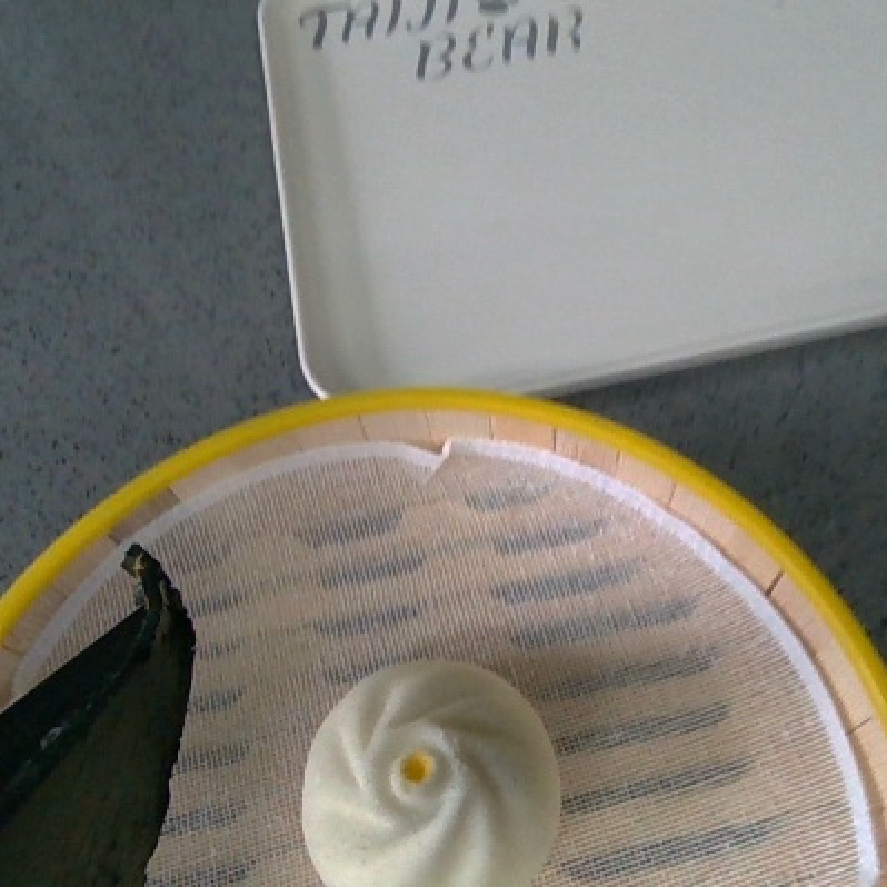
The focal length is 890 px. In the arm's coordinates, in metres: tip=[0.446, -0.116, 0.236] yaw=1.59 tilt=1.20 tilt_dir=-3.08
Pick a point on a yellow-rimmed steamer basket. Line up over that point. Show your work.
Yellow-rimmed steamer basket: at (750, 810)
Where the gripper would land: (552, 858)
Error right in the picture ≈ 0.046 m
Error up in the picture ≈ 0.013 m
Picture right, in the arm's axes = (cos(yaw), sin(yaw)) = (cos(1.59), sin(1.59)) = (-0.019, 1.000)
Picture up, in the arm's axes = (-sin(yaw), cos(yaw)) = (-1.000, -0.019)
Move = error right × picture right + error up × picture up = 0.046 × (-0.019, 1.000) + 0.013 × (-1.000, -0.019) = (-0.014, 0.046) m
Goal = tip + move = (0.446, -0.116) + (-0.014, 0.046) = (0.432, -0.070) m
Length of the move = √((-0.014)² + 0.046²) = 0.048 m
Lined up already (within 0.02 m)? 0.048 ≥ 0.02, so no
